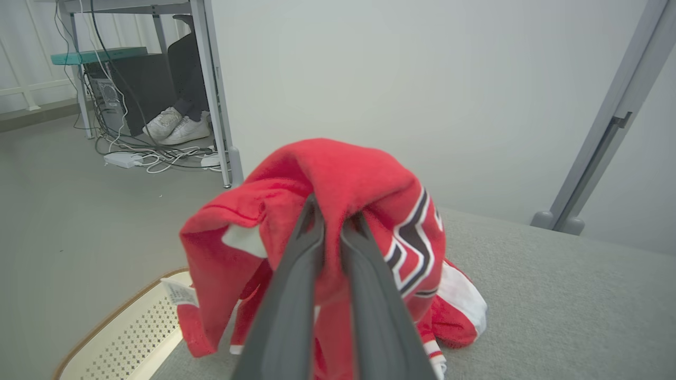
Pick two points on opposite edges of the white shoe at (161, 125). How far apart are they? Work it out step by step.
Real span ≈ 19.7 cm
Edge pixels: (151, 136), (176, 111)
Span in pixels = √((176 - 151)² + (136 - 111)²) = 35 px
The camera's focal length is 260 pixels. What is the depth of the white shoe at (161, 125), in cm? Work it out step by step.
Depth = focal length · real span / span in pixels = 260 · 19.7 / 35 = 146.3 cm
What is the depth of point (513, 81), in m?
0.543
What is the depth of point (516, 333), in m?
0.233
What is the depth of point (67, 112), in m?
2.061
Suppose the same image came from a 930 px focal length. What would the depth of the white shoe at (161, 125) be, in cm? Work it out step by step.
Depth = focal length · real span / span in pixels = 930 · 19.7 / 35 = 523.5 cm
